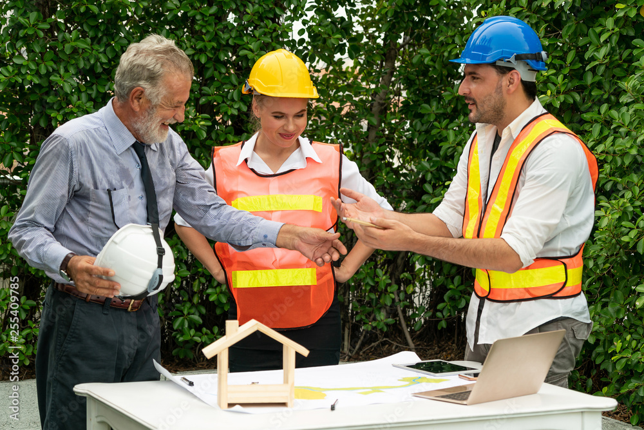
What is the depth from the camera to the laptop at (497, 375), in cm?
355.8
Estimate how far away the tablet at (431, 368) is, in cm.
385.2
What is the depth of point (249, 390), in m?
3.531
